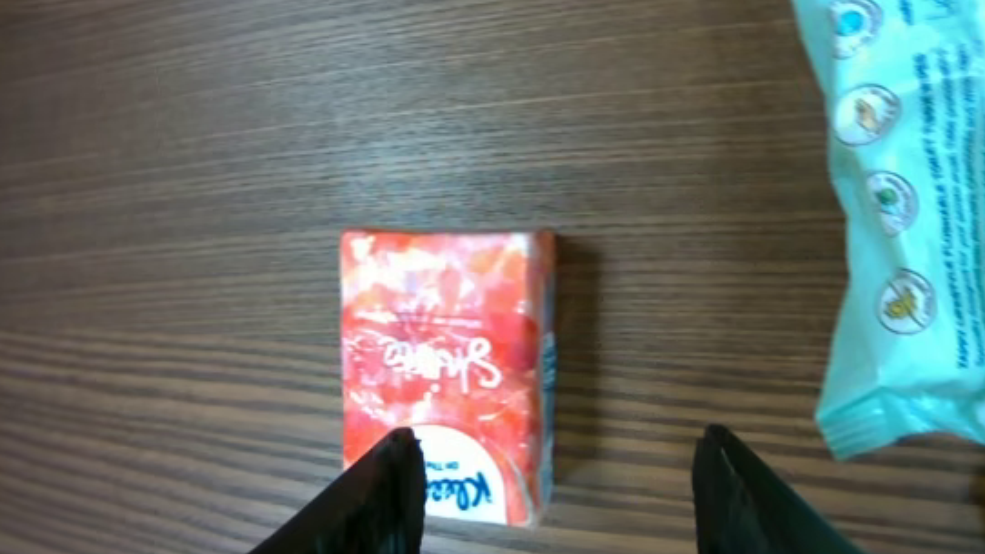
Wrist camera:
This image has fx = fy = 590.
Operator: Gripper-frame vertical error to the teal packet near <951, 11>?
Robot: up by 6.5 centimeters
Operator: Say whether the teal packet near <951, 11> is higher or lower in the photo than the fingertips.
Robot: higher
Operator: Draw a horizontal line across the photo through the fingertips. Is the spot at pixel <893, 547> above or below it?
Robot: below
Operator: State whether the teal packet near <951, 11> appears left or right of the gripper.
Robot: right
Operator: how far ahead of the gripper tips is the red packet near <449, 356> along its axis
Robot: 4.5 centimeters
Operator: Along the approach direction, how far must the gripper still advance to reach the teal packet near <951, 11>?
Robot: 4.5 centimeters
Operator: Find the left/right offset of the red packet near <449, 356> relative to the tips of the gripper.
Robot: left by 2.6 centimeters
